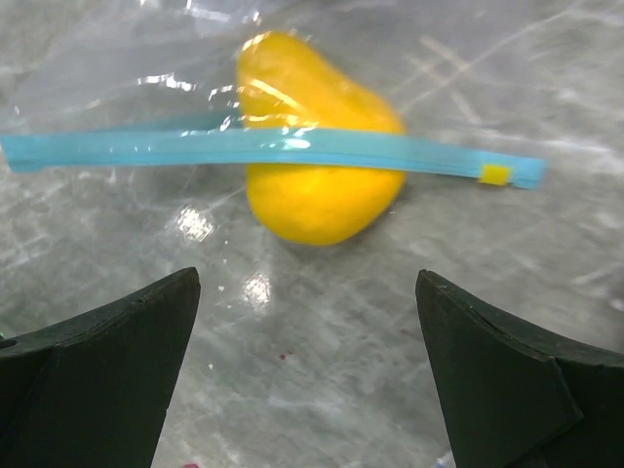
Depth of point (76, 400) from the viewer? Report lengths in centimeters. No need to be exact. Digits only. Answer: 8
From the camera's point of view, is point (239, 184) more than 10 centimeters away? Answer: yes
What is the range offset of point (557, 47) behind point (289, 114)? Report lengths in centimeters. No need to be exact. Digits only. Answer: 4
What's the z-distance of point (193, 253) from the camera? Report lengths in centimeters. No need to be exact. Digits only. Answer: 22
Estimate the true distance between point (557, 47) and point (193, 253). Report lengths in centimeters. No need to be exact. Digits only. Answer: 23
